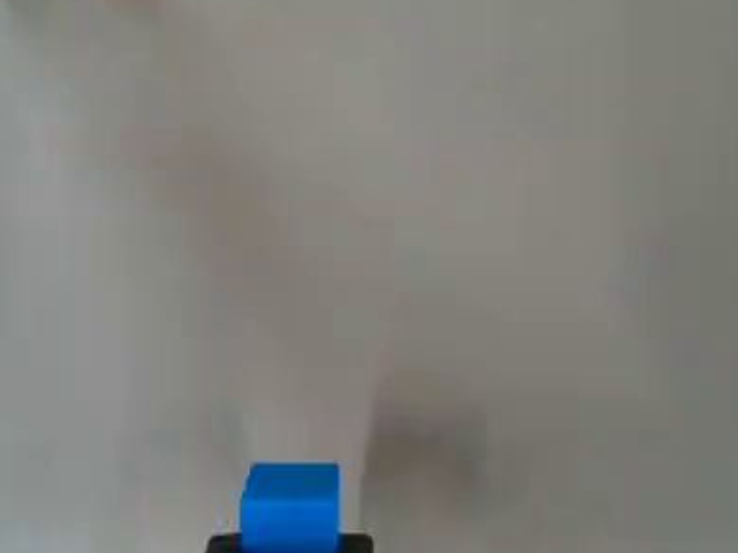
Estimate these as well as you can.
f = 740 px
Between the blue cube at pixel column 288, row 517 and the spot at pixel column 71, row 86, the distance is 0.17 meters.
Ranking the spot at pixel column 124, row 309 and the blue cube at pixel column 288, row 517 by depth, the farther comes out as the spot at pixel column 124, row 309.
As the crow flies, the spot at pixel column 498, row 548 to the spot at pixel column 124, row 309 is 0.13 meters.
